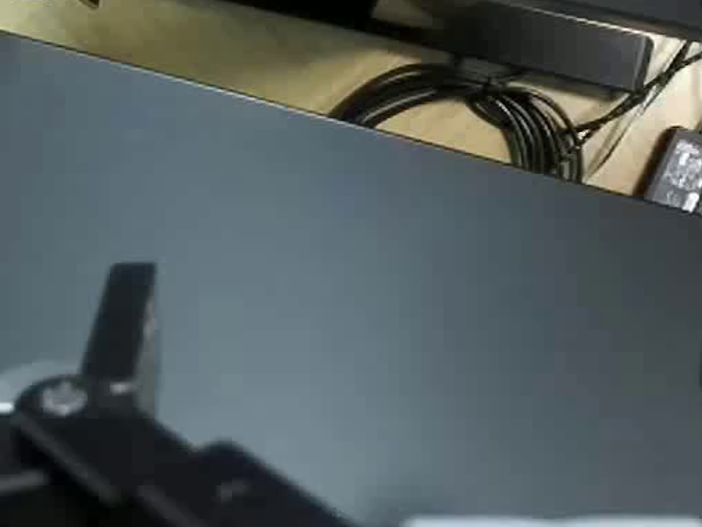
What is the distance between the camera and pixel <357, 82>? (Unit: feet) Return JSON.
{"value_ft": 4.3}
Tell me the distance between pixel <321, 200> and pixel <562, 106>. (Unit: feet) Return JSON.
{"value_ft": 2.8}
What's the depth of pixel <391, 181> in this frame? (Unit: feet) Return JSON.
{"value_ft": 1.7}
In this image, is pixel <389, 148> over 2 ft away from the camera? Return JSON.
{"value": false}
hey which is further back, pixel <321, 200> or pixel <590, 142>
Return JSON.
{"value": "pixel <590, 142>"}
What's the range from the camera to pixel <562, 106>? (Unit: feet) Return JSON.
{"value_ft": 4.3}
